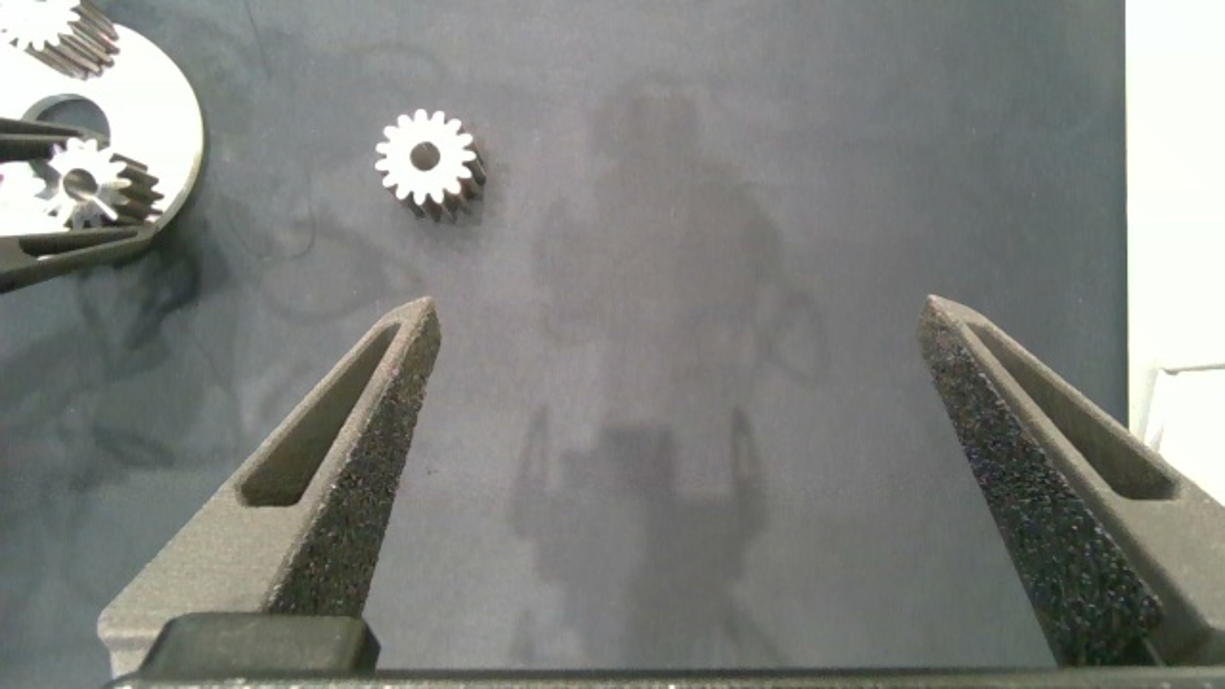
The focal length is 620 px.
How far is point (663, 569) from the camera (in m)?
0.324
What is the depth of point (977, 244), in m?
0.347
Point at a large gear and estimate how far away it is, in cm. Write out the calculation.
Location: (431, 165)
Opposite edges: (396, 197), (463, 129)
Span in the image = √((463 - 396)² + (197 - 129)²) = 95 px
Actual span ≈ 4.9 cm
Distance = focal length · actual span / span in the image = 620 · 4.9 / 95 = 32.0 cm
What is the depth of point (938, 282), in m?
0.344
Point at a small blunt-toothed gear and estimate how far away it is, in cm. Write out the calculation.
Location: (104, 194)
Opposite edges: (105, 148), (105, 224)
Span in the image = 224 - 148 = 76 px
Actual span ≈ 3.6 cm
Distance = focal length · actual span / span in the image = 620 · 3.6 / 76 = 29.4 cm
